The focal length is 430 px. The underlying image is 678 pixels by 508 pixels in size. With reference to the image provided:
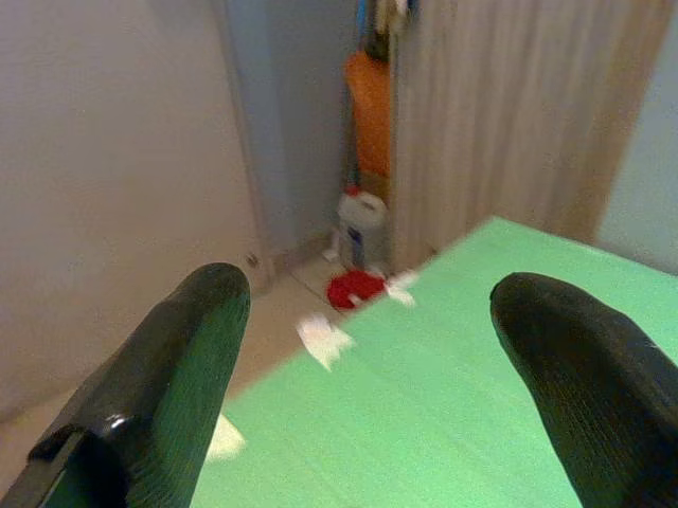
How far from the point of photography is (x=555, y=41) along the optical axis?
64.0 cm

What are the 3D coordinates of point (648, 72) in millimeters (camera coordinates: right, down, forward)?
(313, -187, 443)

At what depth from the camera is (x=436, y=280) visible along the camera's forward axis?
0.511m

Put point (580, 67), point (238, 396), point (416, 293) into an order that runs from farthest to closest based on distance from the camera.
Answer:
point (580, 67) → point (416, 293) → point (238, 396)

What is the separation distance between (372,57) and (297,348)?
31.73 inches

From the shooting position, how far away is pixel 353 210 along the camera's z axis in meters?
1.172

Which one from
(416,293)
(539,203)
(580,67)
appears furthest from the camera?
(539,203)

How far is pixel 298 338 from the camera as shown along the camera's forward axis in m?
0.448

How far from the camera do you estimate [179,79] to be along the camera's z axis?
0.868 metres

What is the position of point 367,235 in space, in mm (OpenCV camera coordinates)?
(62, -49, 1141)

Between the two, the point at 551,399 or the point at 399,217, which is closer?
the point at 551,399

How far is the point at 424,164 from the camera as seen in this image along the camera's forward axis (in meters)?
0.919

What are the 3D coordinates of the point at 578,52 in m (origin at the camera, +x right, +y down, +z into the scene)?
(0.340, -0.292, 0.621)

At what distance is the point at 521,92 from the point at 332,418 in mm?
617

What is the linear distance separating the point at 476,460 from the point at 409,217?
719 millimetres

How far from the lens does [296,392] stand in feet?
1.289

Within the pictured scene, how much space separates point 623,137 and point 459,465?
0.411 meters

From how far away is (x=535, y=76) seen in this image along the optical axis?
685mm

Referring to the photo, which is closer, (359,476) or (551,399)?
(551,399)

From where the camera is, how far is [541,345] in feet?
0.275

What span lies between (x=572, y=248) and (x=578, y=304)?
0.540 m

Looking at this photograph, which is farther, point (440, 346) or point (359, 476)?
point (440, 346)

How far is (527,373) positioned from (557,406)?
12 mm
